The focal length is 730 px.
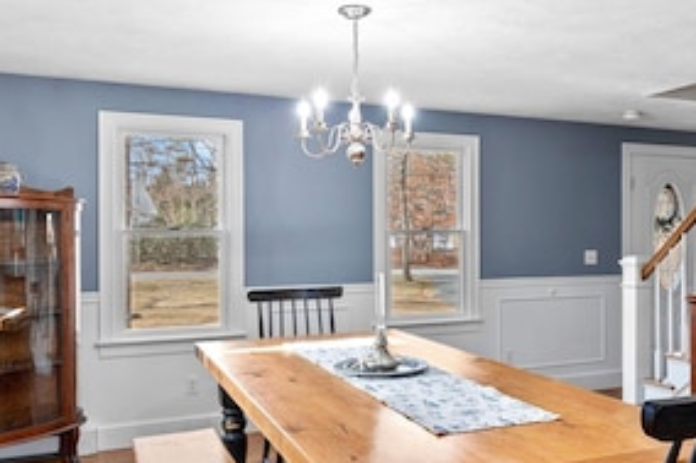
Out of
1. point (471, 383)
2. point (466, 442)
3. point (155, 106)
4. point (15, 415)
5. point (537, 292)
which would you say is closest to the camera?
point (466, 442)

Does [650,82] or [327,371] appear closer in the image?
[327,371]

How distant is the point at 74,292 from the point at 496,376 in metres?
2.52

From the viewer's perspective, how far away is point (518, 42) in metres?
3.45

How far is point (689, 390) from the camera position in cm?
367

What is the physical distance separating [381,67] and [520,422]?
8.15 ft

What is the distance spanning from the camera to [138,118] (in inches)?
183

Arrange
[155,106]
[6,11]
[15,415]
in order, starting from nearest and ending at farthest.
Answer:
[6,11] < [15,415] < [155,106]

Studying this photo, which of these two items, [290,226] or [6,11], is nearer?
[6,11]

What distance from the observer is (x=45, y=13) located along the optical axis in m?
3.18

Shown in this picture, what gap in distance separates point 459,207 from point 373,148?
0.85 meters

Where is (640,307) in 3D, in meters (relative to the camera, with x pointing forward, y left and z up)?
(4.64, -1.94, -0.50)

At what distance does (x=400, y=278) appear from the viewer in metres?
5.42

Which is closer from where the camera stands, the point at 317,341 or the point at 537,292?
the point at 317,341

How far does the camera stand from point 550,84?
14.4ft

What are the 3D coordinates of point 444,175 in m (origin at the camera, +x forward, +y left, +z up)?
(5.50, -0.76, 0.43)

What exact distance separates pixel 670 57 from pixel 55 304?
3.51m

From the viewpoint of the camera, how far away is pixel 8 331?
3980mm

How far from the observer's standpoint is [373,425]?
205 cm

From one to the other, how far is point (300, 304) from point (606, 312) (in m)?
2.68

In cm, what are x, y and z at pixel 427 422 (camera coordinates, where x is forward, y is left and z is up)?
(204, -23, -53)

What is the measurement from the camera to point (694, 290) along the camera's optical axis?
16.4 ft

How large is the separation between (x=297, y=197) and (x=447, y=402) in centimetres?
293
